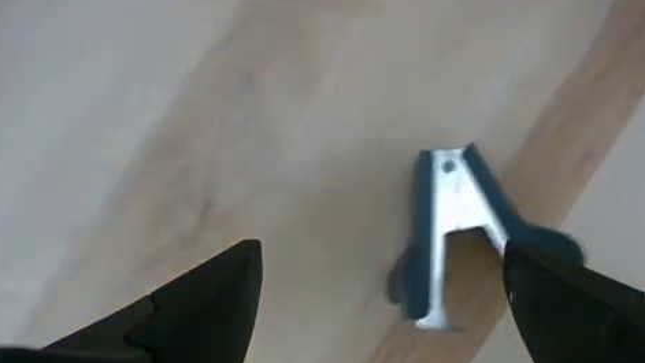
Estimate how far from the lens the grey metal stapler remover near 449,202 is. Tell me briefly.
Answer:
129 mm, roughly.
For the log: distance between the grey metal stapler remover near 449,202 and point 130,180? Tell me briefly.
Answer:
Just about 101 mm.
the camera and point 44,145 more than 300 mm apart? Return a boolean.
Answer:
False
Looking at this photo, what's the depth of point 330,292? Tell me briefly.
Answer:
Around 147 mm.
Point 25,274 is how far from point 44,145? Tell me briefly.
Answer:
I get 42 mm.
